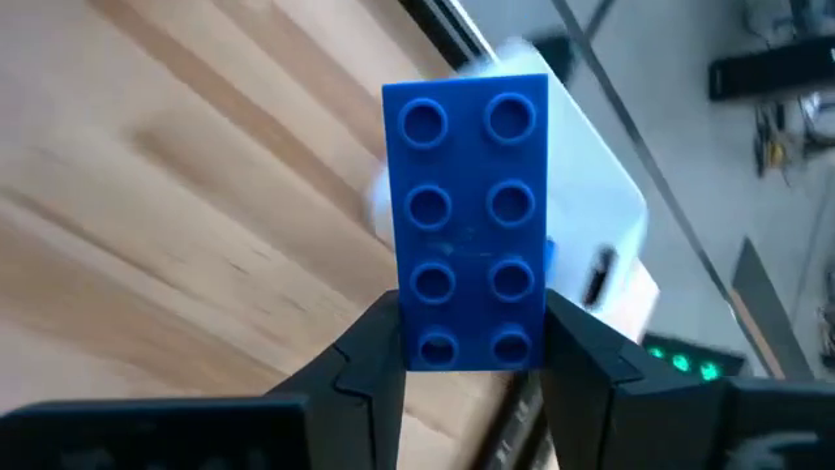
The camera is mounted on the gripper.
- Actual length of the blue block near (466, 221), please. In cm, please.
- 6.1cm.
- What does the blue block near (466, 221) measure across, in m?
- About 0.031m.
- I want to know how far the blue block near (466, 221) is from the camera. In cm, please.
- Roughly 8.6cm from the viewpoint.
